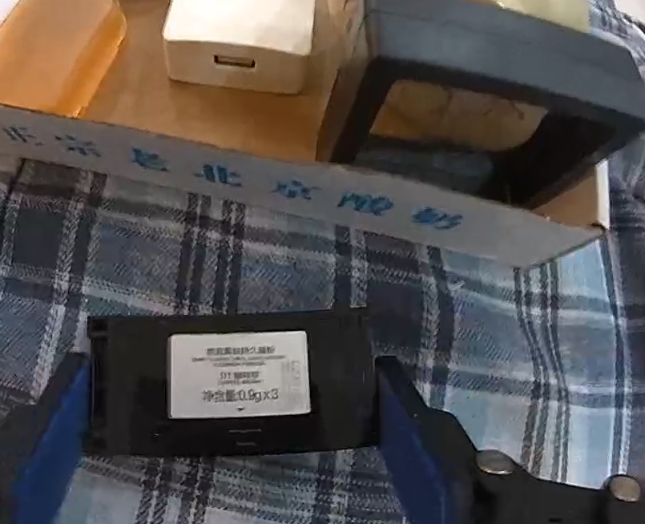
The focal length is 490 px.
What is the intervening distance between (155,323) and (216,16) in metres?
0.091

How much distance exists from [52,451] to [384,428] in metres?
0.070

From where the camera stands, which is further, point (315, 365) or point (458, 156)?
point (458, 156)

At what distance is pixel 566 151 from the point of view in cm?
11.8

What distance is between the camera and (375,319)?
0.132 meters

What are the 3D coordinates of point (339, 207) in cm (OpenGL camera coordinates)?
(0.4, 1.4, -12.4)

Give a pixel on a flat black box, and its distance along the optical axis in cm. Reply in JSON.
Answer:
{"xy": [229, 381], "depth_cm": 10.6}

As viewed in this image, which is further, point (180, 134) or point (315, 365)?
point (180, 134)

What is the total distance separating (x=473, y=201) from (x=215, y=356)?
0.223ft

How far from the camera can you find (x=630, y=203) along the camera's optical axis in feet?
0.518

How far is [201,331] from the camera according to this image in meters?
0.108

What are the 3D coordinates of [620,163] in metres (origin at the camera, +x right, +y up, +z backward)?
(0.119, 0.036, -0.165)

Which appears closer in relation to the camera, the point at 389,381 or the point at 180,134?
the point at 389,381

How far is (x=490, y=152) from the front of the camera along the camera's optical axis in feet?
0.460

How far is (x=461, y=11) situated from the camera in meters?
0.083

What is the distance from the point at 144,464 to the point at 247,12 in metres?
0.131

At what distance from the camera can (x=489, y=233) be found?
126mm

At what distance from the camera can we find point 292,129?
0.146 m

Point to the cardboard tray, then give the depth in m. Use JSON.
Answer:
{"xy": [229, 181], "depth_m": 0.119}
